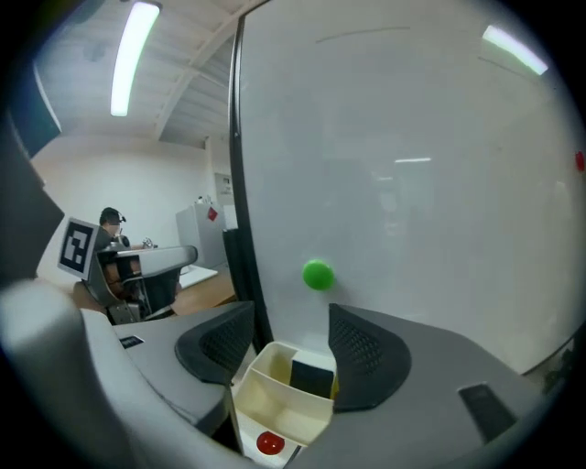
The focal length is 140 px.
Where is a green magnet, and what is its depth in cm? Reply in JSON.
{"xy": [318, 276], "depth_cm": 14.3}
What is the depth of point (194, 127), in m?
1.956
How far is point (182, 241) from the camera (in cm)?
201.1
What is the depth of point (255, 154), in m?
0.159
